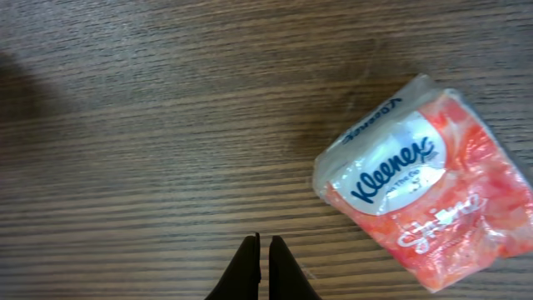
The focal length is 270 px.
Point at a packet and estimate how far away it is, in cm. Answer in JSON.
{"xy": [417, 172], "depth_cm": 8.1}
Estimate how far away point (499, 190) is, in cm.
8.4
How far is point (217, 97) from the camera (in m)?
0.112
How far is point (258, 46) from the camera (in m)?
0.101
